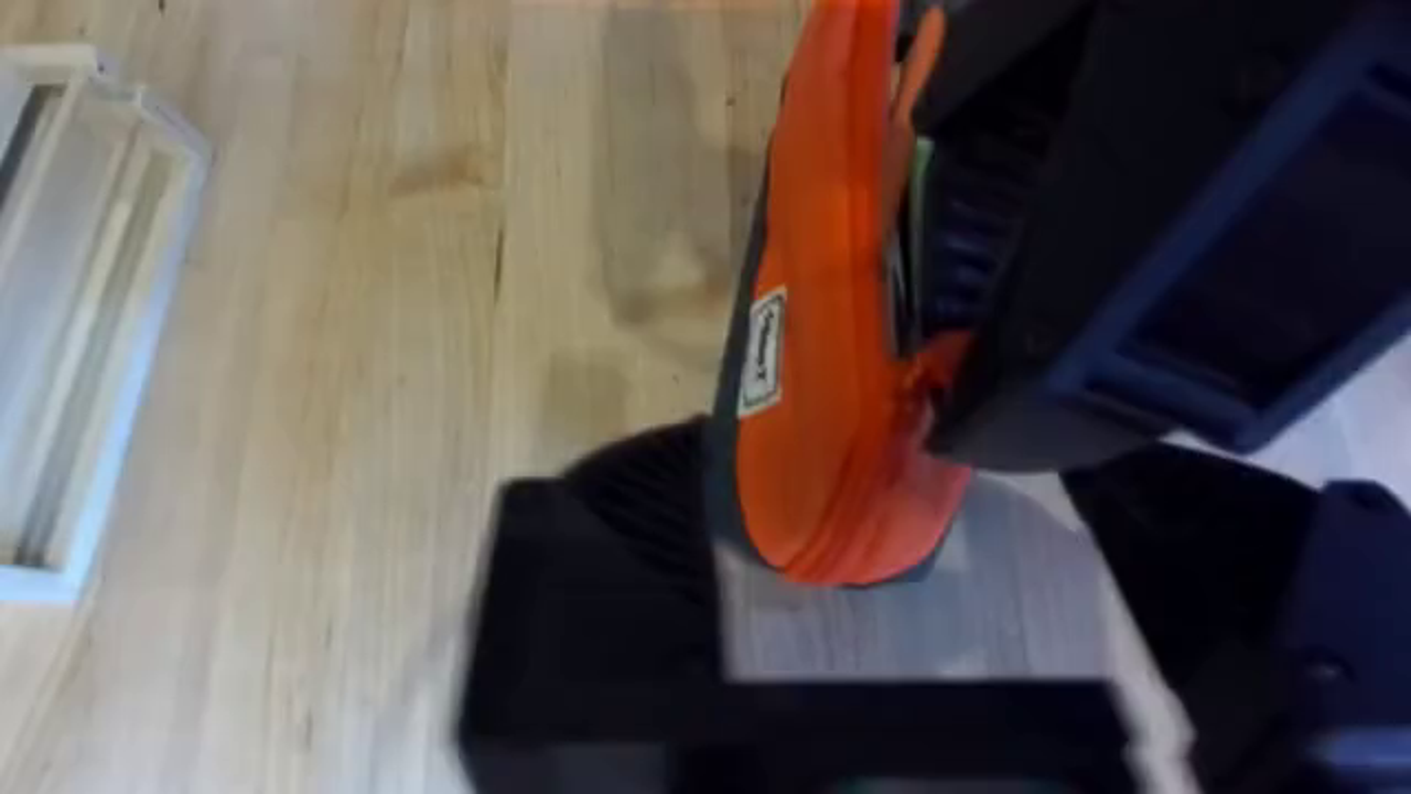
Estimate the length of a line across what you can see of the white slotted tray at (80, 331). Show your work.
True span ≈ 16.1 cm
Edges: (104, 76), (104, 523)
Apparent span = 523 − 76 = 447 px
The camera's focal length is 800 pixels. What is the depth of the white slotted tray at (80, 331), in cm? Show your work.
Depth = focal length × true span ÷ apparent span = 800 × 16.1 ÷ 447 = 28.8 cm
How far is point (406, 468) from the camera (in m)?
0.294
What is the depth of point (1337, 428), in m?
0.281
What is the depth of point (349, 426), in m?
0.299
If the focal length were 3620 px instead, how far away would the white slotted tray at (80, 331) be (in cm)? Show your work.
Depth = focal length × true span ÷ apparent span = 3620 × 16.1 ÷ 447 = 130.4 cm
